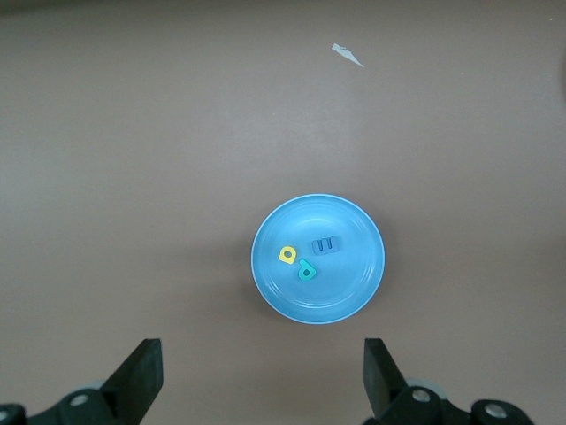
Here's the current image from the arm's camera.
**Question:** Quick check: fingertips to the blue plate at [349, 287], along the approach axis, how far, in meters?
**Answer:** Roughly 0.356m ahead of the tips.

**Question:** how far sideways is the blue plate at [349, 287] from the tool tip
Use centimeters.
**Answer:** Around 10.8cm to the right.

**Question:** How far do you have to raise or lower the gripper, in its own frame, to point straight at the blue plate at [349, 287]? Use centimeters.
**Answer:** Go 7.8cm down.

